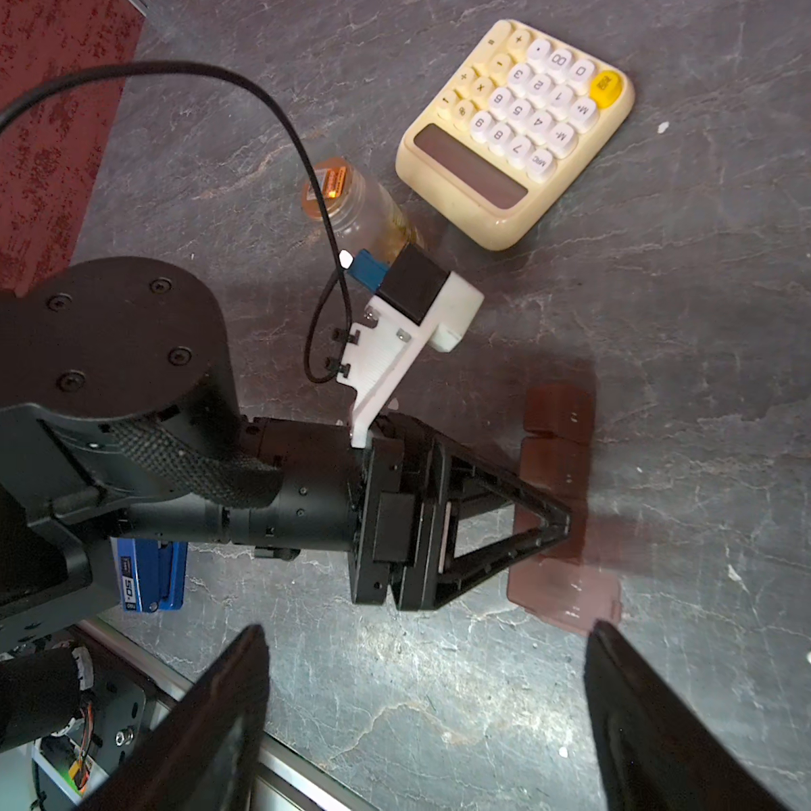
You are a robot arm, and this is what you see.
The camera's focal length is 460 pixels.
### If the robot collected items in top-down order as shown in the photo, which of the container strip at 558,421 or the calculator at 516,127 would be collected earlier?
the calculator

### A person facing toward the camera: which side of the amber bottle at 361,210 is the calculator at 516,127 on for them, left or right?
left

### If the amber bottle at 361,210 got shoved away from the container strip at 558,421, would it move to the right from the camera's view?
no

